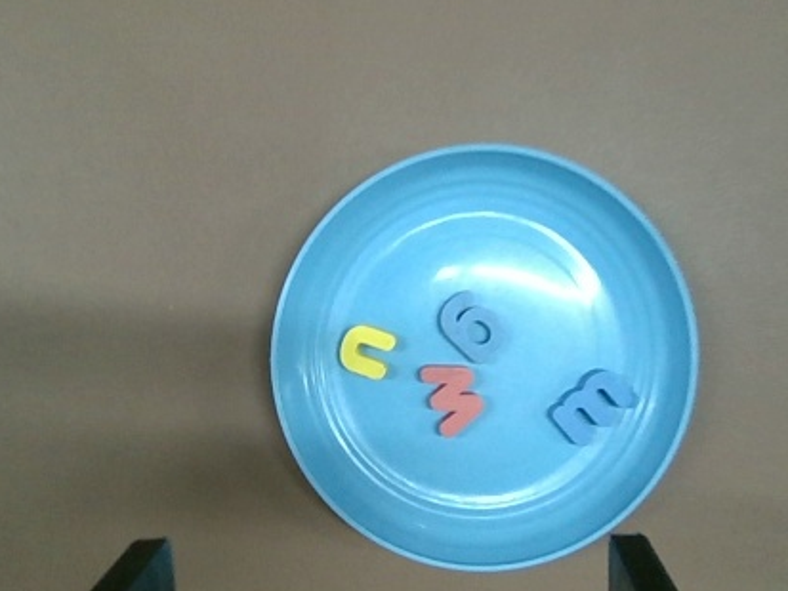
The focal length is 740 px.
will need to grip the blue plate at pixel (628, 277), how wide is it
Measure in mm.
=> 198
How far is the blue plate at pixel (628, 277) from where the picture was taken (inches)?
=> 14.2
